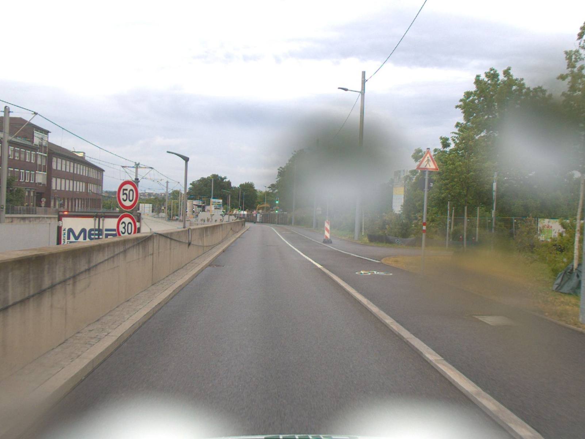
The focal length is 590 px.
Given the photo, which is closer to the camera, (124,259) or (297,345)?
(297,345)

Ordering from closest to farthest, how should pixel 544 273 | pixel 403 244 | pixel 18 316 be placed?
pixel 18 316 → pixel 544 273 → pixel 403 244

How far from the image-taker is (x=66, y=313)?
250 inches

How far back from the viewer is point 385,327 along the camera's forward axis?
27.7 ft

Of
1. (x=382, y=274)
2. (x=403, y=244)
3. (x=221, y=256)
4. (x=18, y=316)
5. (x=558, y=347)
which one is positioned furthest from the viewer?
(x=403, y=244)

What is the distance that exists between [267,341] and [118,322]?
1.99 metres

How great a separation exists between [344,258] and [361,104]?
20.4 metres

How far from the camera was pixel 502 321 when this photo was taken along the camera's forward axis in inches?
344

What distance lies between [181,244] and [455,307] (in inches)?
307

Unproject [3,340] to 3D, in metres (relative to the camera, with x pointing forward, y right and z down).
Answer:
(4.77, -2.36, 0.94)

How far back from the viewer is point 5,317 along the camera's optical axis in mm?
4703

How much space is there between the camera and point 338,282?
1402 centimetres

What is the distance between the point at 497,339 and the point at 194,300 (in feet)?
18.0

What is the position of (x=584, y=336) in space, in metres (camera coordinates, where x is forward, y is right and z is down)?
(7.68, 3.75, 1.44)

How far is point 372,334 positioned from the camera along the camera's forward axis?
26.0 feet

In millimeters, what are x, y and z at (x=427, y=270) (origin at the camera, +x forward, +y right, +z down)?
(17016, 3862, 1384)

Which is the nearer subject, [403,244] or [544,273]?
[544,273]

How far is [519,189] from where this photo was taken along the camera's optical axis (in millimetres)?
58137

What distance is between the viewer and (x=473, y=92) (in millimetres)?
60720

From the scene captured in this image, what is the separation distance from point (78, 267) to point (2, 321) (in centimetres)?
210

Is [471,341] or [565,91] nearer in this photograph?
[471,341]

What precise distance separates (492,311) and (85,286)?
6298 millimetres

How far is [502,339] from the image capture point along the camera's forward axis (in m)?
7.32
